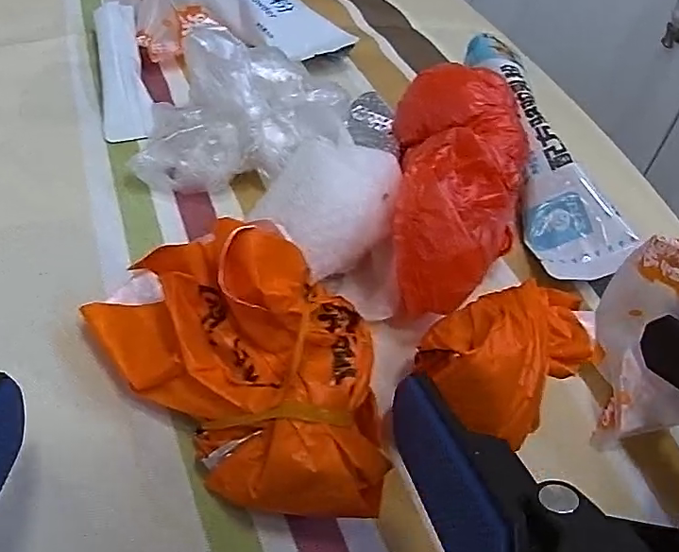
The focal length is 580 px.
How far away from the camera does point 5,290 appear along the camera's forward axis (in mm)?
156

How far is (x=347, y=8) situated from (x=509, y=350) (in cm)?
26.6

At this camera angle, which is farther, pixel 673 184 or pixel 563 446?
pixel 673 184

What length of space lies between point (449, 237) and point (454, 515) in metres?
0.081

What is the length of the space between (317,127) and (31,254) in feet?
0.351

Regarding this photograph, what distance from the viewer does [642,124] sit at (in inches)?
22.81

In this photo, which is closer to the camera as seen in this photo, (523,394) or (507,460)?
(507,460)

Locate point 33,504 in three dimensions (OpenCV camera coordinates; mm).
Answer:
(-71, 58, 120)

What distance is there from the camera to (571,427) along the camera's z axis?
0.172m

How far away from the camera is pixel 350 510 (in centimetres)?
12.0

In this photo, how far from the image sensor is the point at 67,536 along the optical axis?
11.8cm

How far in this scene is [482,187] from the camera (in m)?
0.164

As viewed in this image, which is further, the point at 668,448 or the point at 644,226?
the point at 644,226

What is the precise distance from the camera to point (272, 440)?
117 millimetres

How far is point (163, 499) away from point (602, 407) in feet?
0.458

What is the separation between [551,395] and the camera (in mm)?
178

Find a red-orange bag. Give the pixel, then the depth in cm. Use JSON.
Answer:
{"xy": [454, 197], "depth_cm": 15.6}

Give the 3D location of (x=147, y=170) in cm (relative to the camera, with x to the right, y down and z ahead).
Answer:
(-6.5, -3.6, 19.0)
